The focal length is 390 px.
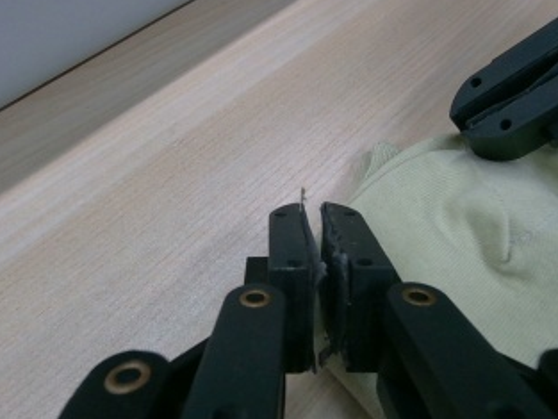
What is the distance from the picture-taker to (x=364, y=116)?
0.149 metres

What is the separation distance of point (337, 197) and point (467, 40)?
10.4 centimetres

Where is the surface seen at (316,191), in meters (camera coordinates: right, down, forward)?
(0.013, -0.006, 0.133)

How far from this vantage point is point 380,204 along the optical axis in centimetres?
10.6

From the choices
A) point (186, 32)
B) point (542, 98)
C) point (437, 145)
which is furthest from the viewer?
point (186, 32)

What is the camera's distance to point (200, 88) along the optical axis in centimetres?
15.1

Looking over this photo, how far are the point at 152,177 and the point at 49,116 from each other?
0.158 ft

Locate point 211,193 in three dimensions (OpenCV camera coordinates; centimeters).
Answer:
(-2.3, -0.5, 13.1)

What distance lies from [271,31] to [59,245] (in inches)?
4.71

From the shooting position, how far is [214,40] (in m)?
0.163

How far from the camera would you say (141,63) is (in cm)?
15.6

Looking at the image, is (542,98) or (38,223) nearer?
(542,98)

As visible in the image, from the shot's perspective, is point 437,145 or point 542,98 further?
point 437,145

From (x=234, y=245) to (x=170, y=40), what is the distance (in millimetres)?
97

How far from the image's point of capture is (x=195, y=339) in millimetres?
110

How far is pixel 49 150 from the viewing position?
0.135m

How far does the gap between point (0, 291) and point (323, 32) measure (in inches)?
6.05

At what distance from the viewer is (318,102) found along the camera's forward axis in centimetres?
15.1

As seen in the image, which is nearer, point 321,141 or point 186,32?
point 321,141

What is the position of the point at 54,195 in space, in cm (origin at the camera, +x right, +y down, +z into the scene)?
(-7.4, -0.5, 12.8)

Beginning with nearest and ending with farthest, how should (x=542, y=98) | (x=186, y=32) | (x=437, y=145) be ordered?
1. (x=542, y=98)
2. (x=437, y=145)
3. (x=186, y=32)

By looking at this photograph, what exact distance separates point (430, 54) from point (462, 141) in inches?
2.46

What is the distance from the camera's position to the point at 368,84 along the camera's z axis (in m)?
0.156
